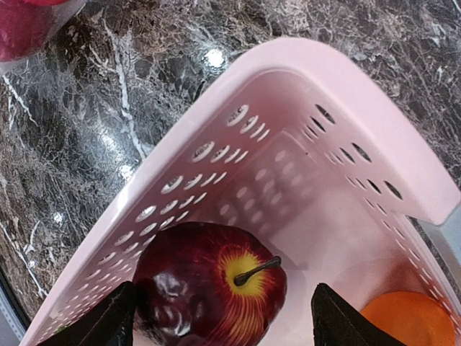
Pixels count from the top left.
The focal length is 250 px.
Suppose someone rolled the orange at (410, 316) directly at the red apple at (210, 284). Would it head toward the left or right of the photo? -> left
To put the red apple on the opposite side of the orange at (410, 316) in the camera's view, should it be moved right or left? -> right
